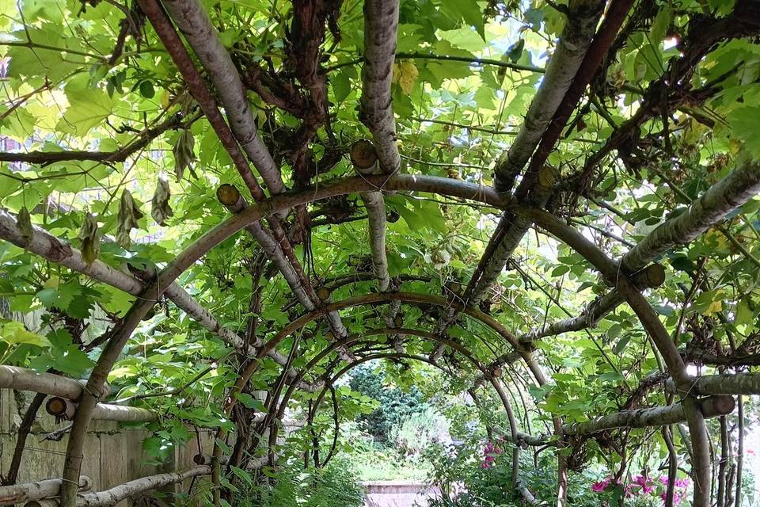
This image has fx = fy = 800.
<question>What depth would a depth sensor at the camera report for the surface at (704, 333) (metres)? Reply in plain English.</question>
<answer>It's about 3.30 m away.</answer>
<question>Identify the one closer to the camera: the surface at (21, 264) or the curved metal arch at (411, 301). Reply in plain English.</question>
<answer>The surface at (21, 264) is nearer.</answer>
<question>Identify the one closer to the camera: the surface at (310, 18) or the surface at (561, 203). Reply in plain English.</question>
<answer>It looks like the surface at (310, 18) is nearer.</answer>
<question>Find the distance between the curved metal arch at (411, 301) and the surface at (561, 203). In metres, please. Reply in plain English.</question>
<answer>Roughly 1.95 m.</answer>
